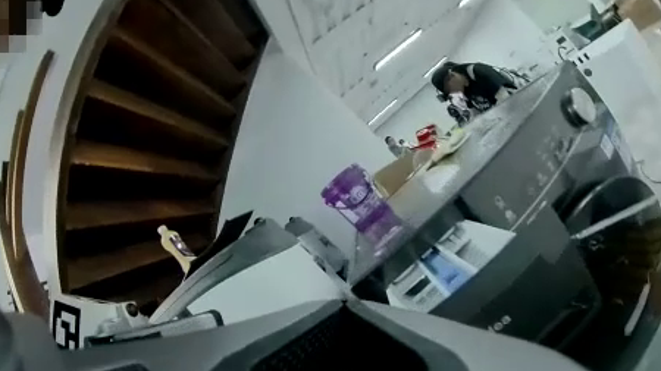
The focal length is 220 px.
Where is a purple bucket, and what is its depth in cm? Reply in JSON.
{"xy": [350, 191], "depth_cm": 66.6}
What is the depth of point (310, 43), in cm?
233.0
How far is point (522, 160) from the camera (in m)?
0.27
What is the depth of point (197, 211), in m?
1.46
